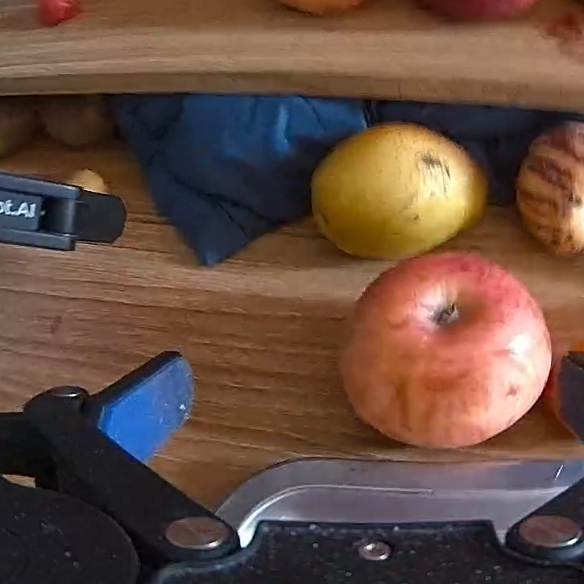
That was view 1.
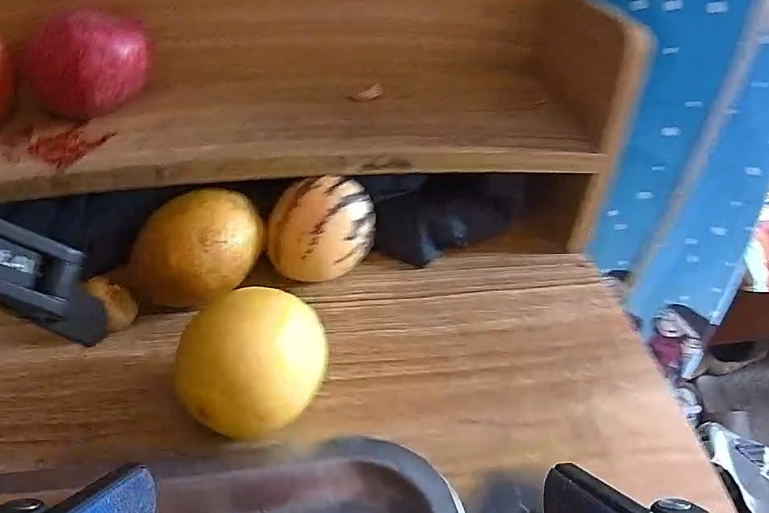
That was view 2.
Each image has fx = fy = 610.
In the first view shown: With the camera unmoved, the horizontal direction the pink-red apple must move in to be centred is left.
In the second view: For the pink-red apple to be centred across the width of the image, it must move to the right.
